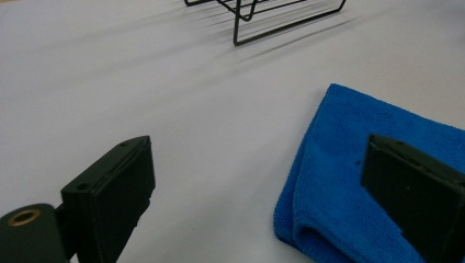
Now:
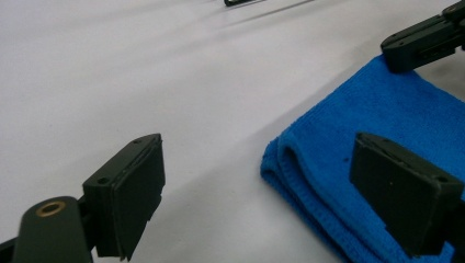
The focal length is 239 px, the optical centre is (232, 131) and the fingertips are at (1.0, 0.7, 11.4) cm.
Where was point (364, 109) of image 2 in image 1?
[361, 118]
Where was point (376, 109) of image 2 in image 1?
[371, 120]
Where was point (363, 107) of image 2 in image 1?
[360, 117]
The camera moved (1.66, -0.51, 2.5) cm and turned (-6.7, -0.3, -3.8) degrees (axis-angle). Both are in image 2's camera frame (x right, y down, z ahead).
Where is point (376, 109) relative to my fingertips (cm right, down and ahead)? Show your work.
In image 1: (371, 120)
Lens distortion: small
Corrected for the turn = (371, 120) rotated by (6.7, 0.3, 3.8) degrees = (375, 101)
Shift in y = 101 - 109 = -8 px, too small to triangulate
Estimated depth ~ 16.7 cm
Right of the camera = (x - centre x) * depth / focal length = (376 - 232) * 16.7 / 239 = 10.1 cm
Down from the camera = (y - centre y) * depth / focal length = (109 - 131) * 16.7 / 239 = -1.5 cm
Offset = (right, down, depth) - fingertips = (10.1, -1.5, 16.7) - (1.0, 0.7, 11.4) = (9.1, -2.2, 5.3) cm
Between the fingers? no
